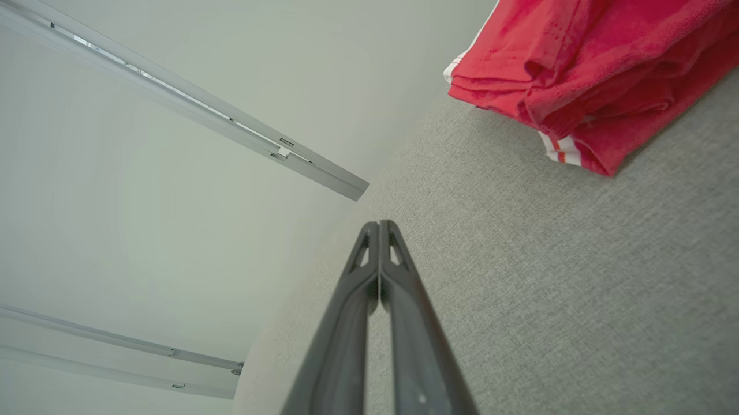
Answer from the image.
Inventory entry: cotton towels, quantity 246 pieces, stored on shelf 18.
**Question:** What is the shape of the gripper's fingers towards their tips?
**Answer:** Tapered and narrow.

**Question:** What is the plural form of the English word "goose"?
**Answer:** The plural form of "goose" is "geese".

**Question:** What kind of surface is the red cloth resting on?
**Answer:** A grey, textured surface.

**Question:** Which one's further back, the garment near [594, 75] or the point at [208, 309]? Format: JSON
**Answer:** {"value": "point at [208, 309]"}

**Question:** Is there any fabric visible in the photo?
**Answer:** Yes, fabric is visible in the photo.

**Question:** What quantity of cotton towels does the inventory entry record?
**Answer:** The entry records a quantity of 246 pieces.

